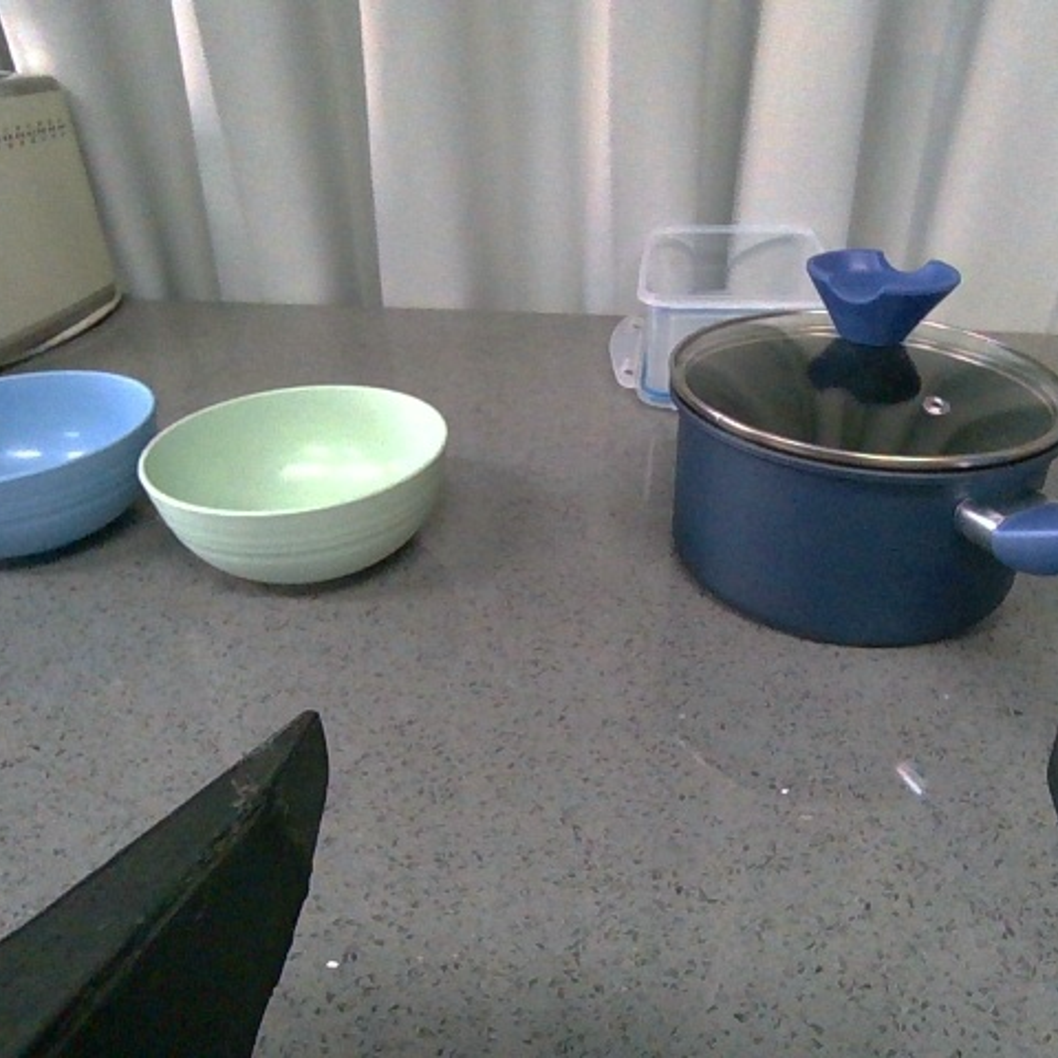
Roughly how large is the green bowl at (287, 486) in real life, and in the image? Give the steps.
Actual size ≈ 12.6 cm
Edge pixels: (144, 484), (439, 484)
Size in pixels = 439 - 144 = 295 px
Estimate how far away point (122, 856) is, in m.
0.07
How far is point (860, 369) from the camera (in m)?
0.37
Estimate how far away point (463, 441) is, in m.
0.54
